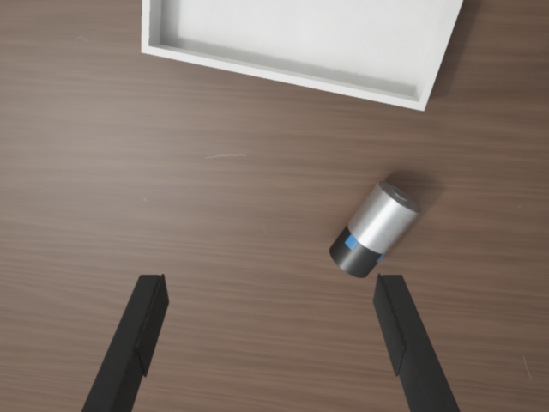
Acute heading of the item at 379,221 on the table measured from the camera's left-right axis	61°
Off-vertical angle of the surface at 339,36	90°
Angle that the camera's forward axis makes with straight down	26°
